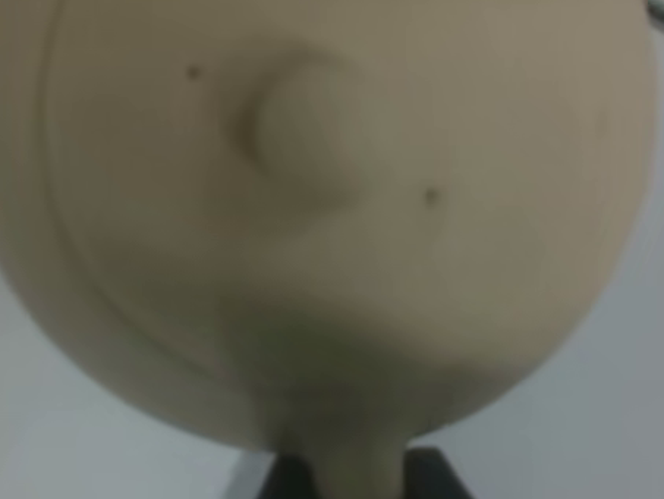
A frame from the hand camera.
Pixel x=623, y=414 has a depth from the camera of 17.5 inches.
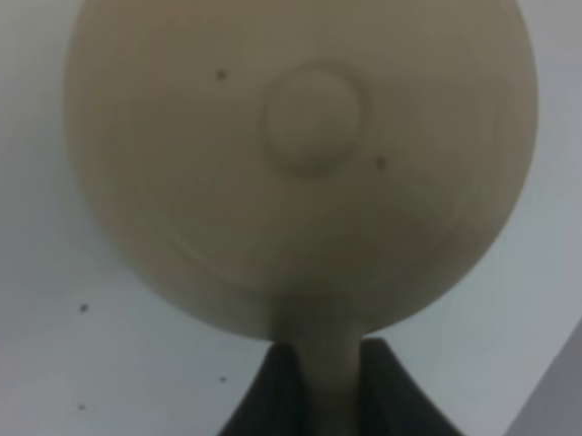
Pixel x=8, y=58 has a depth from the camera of 7.2 inches.
